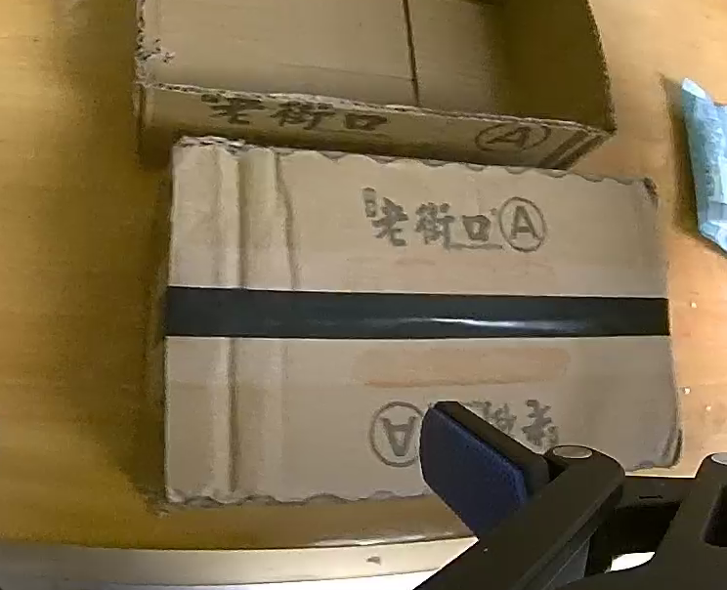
Estimate how far the closed box at pixel 416,324 lies from the open box at pixel 366,21 in the physical scene. Report lengths in centimetres.
20.8 centimeters
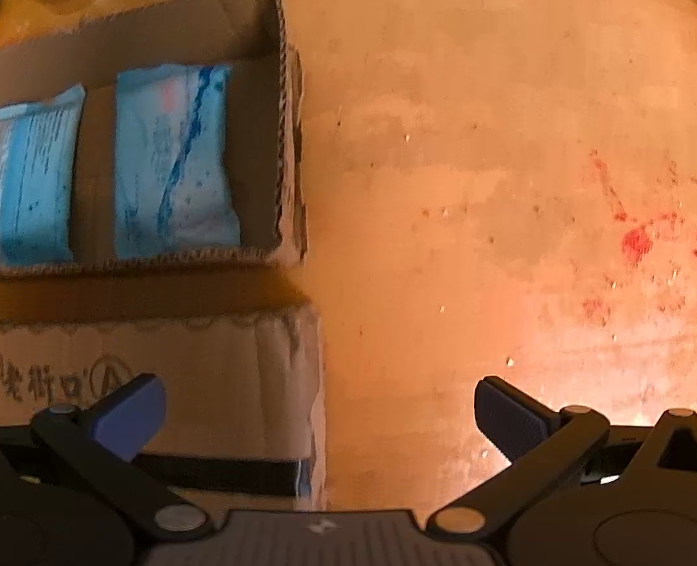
Estimate how far the spot at pixel 338,123 lies from the spot at pixel 172,219 in the physical scene. Report lengths in centimetres.
10.7 centimeters
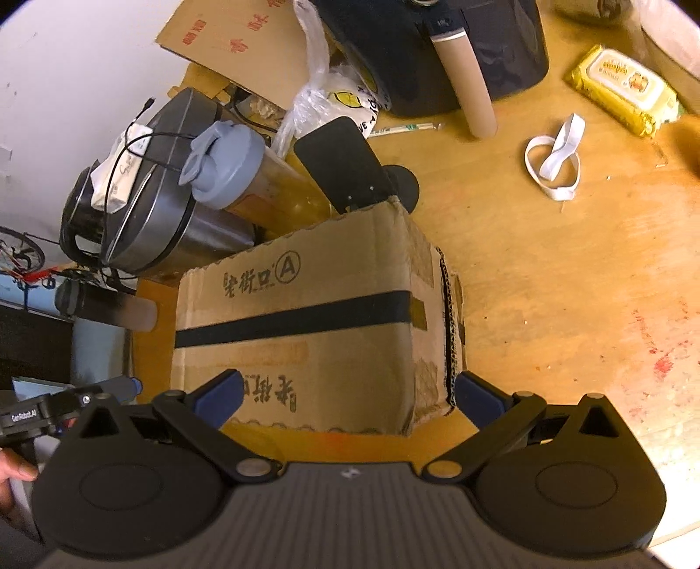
Estimate how far the light wooden tabletop at pixel 568,280 lies from the spot at pixel 538,152 in the physical scene. Report lengths in centimetres.
14.5 centimeters
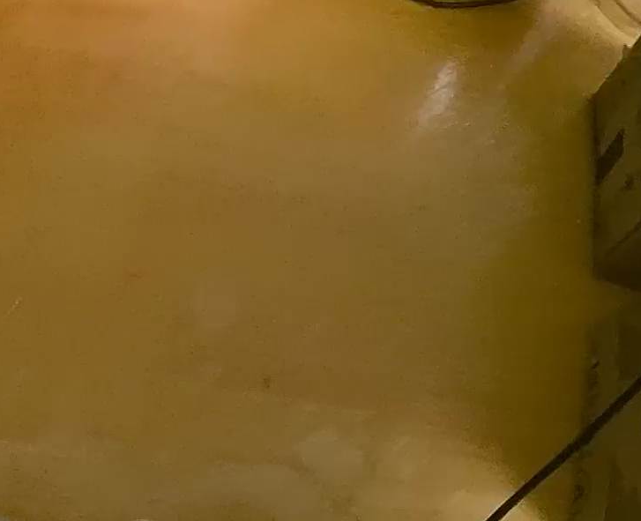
Estimate how far the desk at pixel 204,159 lies from the spot at pixel 552,235 in the physical scene. Report lengths in centimetres.
19.2 centimeters
